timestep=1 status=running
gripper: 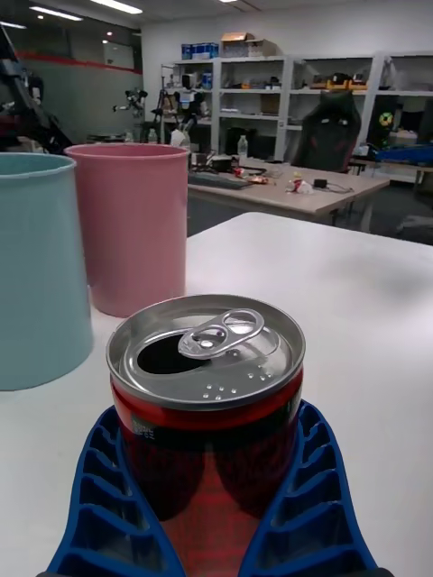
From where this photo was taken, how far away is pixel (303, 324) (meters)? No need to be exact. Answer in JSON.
{"result_m": 0.52}
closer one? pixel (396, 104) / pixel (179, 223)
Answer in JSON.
{"result": "pixel (179, 223)"}
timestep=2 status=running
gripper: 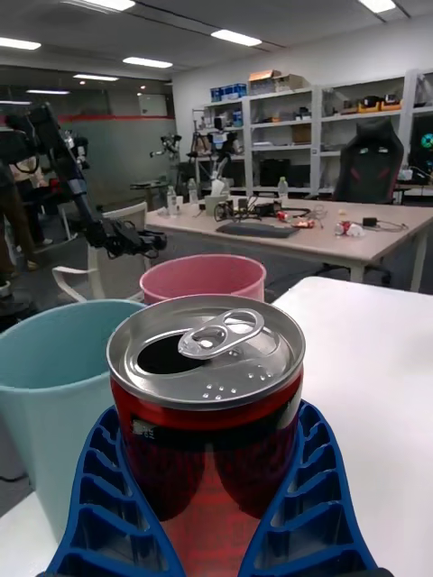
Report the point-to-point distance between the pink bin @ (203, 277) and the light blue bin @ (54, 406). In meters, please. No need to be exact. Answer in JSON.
{"result_m": 0.31}
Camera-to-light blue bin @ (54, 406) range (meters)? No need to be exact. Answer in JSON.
{"result_m": 0.27}
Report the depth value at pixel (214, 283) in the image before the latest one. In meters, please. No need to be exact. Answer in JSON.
{"result_m": 0.63}
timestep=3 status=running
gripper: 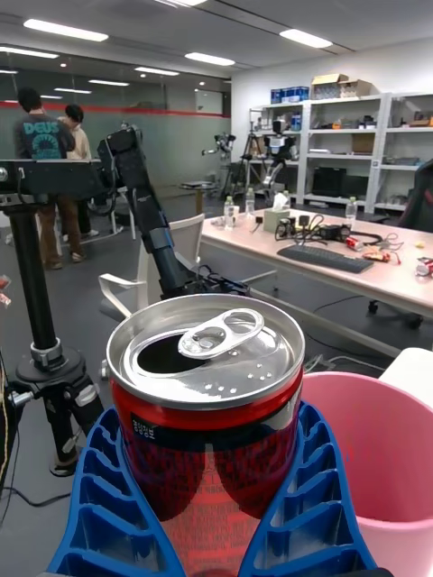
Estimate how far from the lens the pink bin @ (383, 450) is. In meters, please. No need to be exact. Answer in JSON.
{"result_m": 0.36}
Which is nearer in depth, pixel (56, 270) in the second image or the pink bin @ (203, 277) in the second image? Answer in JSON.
{"result": "pink bin @ (203, 277) in the second image"}
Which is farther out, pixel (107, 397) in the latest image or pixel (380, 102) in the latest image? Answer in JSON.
{"result": "pixel (380, 102) in the latest image"}
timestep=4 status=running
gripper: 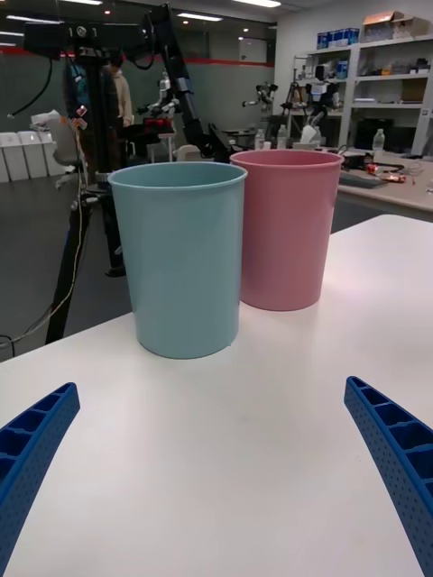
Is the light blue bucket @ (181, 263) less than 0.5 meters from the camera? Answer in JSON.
{"result": true}
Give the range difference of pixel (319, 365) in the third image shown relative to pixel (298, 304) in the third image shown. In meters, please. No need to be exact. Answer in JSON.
{"result_m": -0.79}
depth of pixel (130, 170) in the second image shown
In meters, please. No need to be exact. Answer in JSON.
{"result_m": 7.42}
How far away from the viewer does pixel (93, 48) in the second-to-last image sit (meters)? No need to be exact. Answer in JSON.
{"result_m": 6.19}
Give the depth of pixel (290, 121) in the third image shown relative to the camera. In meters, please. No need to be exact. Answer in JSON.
{"result_m": 7.03}
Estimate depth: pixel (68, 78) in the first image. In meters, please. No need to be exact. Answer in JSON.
{"result_m": 6.57}
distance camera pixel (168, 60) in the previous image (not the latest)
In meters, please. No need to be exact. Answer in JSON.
{"result_m": 6.88}
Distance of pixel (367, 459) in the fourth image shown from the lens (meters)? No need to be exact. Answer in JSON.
{"result_m": 0.33}
